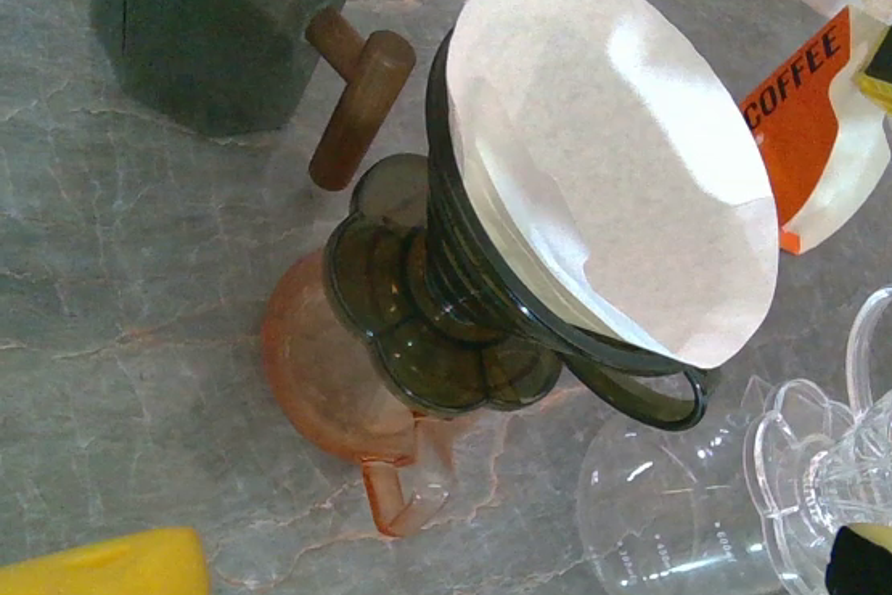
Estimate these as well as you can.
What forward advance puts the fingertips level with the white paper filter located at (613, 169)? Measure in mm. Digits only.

100

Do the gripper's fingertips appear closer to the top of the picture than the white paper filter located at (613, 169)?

No.

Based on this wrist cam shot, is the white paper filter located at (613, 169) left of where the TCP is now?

No.

